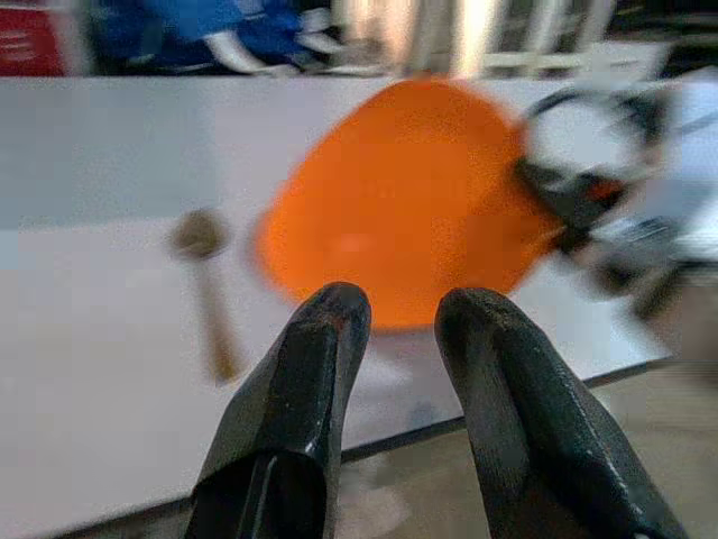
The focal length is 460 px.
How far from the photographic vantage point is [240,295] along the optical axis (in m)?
0.341

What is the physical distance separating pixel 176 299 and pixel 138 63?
2.314 feet

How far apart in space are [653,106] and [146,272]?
1.145 ft

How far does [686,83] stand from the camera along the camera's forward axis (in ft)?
0.689

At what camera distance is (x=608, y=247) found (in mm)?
235

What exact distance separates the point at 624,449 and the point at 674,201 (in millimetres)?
199

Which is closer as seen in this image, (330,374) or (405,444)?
(330,374)

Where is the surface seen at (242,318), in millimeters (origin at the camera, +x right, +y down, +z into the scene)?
(-85, 36, 322)

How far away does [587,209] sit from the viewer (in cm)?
24.4

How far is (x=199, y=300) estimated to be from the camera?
0.333 metres

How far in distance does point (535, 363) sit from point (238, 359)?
0.253 metres

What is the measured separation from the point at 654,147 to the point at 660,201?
2.6 cm

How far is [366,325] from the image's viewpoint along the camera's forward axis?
102 millimetres

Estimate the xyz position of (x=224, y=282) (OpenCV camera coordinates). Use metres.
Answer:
(-0.106, 0.011, 0.351)

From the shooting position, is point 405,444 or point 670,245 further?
point 405,444

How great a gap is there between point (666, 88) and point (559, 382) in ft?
0.714

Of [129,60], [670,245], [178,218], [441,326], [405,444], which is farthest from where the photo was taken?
[129,60]

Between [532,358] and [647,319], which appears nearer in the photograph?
[532,358]

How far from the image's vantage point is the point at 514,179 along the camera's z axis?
29.6 cm

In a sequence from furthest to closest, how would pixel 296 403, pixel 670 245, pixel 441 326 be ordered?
pixel 670 245 → pixel 441 326 → pixel 296 403

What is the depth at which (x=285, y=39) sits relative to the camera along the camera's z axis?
36.34 inches

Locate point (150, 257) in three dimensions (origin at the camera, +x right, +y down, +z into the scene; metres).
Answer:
(-0.173, -0.008, 0.369)

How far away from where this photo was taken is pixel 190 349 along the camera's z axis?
0.297 meters
